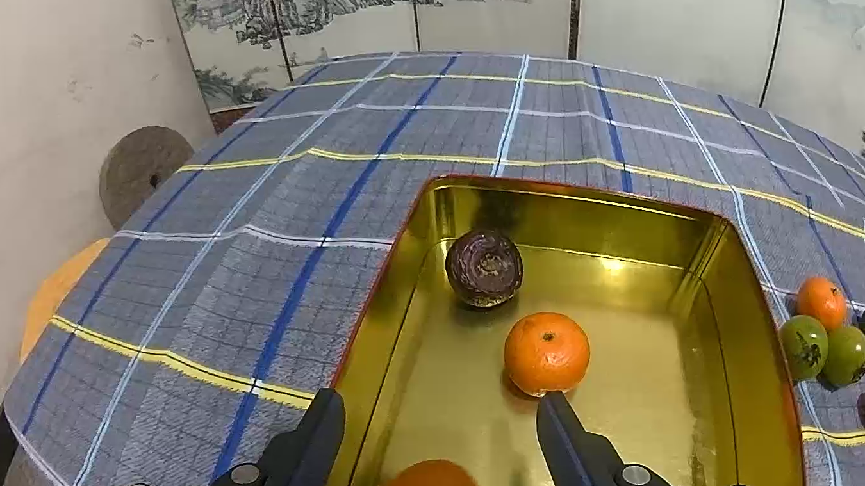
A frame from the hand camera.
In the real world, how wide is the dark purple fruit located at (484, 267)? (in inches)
Roughly 1.5in
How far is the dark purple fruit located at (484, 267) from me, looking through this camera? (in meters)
Roughly 0.194m
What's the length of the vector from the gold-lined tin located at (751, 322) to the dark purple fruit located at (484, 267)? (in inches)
Roughly 5.4in
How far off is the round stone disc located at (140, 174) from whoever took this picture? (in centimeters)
Roughly 110.9cm
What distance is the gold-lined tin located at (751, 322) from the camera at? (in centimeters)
Roughly 14.2cm
